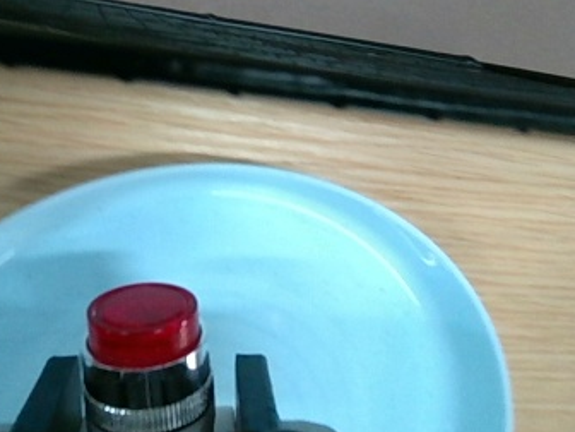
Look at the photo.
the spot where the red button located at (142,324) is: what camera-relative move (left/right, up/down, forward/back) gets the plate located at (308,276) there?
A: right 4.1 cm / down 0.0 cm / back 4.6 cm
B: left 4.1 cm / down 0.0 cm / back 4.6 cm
B
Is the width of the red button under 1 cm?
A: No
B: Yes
A
